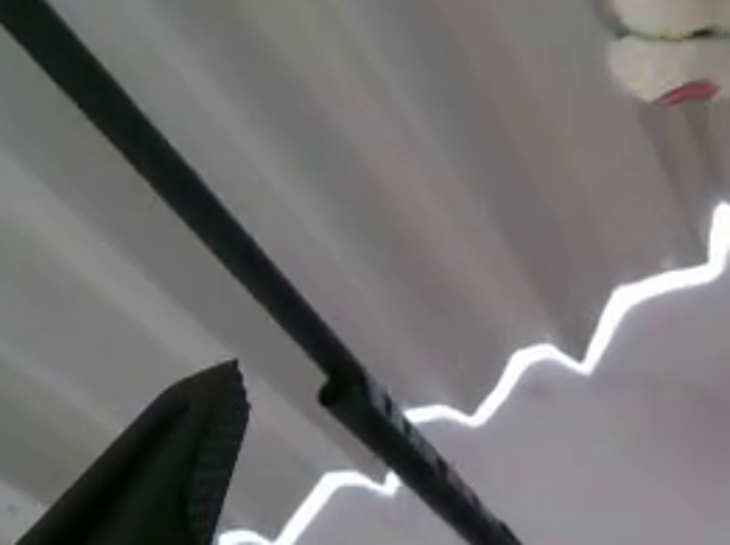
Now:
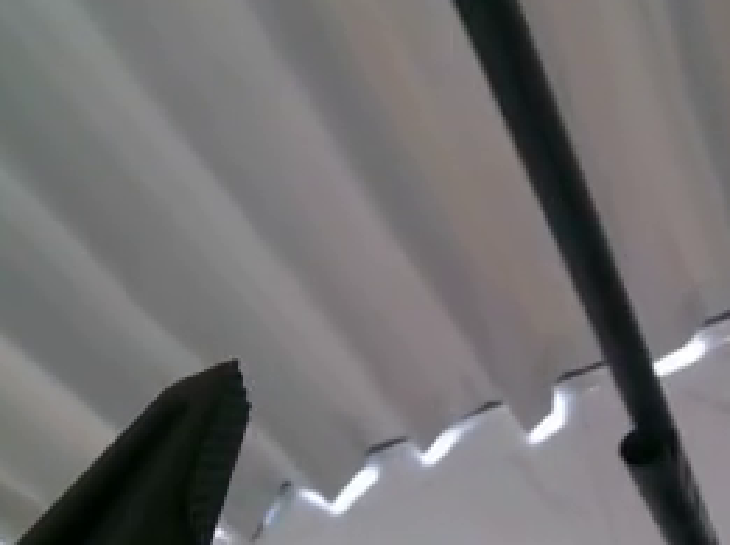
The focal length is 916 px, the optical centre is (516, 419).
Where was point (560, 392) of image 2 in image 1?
hidden
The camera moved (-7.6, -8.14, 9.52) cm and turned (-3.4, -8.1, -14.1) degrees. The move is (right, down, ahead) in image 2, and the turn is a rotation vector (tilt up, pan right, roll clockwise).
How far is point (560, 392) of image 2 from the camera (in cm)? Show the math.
Same point in image 1: hidden, so can't triangulate
Depth ≈ 137.7 cm
